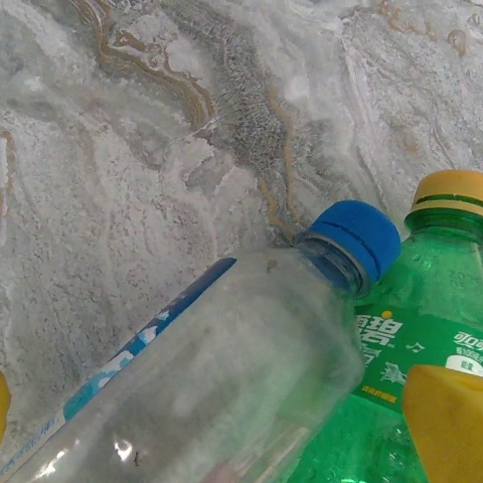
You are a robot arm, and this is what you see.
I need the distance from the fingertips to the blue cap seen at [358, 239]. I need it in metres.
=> about 0.07 m
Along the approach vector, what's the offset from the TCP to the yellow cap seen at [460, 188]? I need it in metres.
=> about 0.07 m
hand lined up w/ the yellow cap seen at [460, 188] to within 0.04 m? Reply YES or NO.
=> NO
